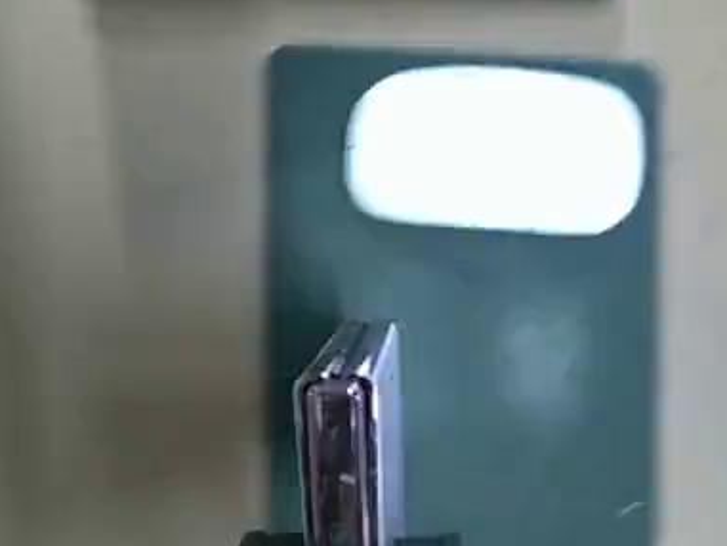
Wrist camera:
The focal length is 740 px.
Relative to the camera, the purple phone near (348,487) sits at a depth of 5 inches.
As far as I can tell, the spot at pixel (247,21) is 12 inches from the camera.
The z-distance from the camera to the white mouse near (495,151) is 11 inches.
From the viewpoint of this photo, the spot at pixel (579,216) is 11 inches away.
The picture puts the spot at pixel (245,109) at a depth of 12 inches.
